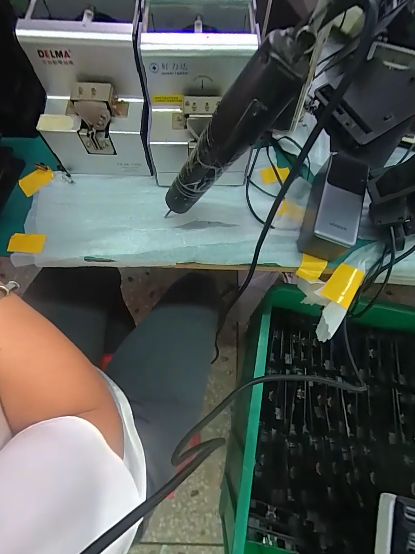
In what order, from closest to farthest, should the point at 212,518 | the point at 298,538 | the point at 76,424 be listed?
the point at 76,424, the point at 298,538, the point at 212,518

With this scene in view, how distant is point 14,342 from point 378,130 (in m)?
0.50

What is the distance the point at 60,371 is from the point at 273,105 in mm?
265

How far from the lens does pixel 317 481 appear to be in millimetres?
595

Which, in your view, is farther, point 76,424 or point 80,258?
point 80,258

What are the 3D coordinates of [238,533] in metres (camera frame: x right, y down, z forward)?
(0.053, 0.434, 0.458)

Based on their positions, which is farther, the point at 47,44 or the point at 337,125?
the point at 337,125

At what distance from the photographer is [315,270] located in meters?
0.35

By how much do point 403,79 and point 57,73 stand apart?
1.630 feet

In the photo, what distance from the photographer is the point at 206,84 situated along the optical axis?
0.30 m

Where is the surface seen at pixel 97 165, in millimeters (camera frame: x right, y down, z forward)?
(-152, -154, 374)

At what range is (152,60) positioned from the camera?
28.3 cm

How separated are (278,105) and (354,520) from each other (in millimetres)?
792

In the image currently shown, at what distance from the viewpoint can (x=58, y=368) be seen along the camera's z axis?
22.9 cm

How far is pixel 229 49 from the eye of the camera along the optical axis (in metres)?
0.28

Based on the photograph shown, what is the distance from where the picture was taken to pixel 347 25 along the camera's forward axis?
1.487ft

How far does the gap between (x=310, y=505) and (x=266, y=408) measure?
207 mm

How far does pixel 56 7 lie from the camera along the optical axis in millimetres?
336

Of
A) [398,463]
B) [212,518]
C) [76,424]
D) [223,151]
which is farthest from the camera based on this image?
[212,518]

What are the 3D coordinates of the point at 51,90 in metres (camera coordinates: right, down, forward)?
(-0.195, -0.234, 0.340)

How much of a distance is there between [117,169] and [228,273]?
73.2cm

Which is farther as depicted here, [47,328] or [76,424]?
[47,328]

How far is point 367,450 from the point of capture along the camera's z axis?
62.6 cm
